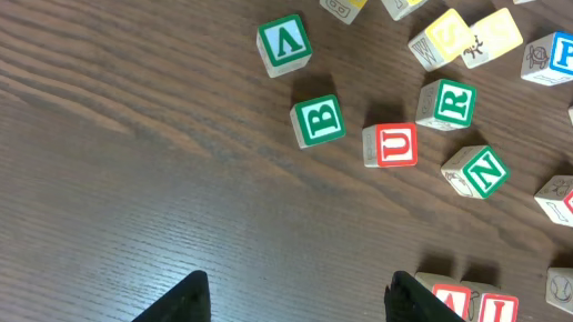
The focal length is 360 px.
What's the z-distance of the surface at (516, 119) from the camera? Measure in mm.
About 296 mm.
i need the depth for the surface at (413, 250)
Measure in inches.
About 11.2 in.
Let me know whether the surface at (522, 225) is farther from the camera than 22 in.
Nope.
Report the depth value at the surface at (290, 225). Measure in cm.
About 27.5 cm.
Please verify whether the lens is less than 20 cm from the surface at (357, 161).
Nope.
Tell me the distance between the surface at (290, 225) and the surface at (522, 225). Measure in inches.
About 7.7 in.
